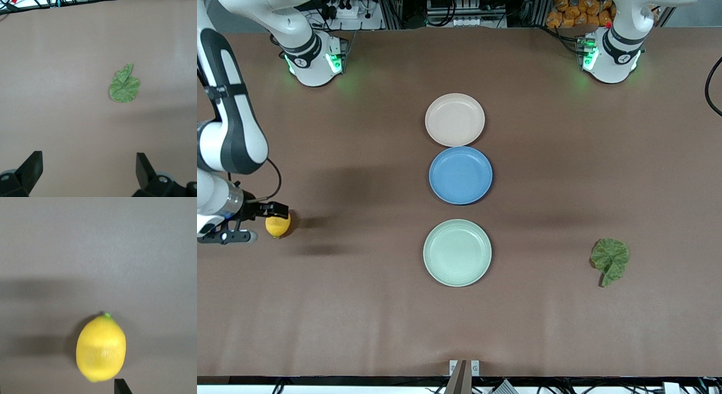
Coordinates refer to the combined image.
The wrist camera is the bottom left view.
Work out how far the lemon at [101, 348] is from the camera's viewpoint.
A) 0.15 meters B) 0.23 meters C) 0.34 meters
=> B) 0.23 meters
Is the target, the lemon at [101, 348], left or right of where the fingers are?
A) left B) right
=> B) right
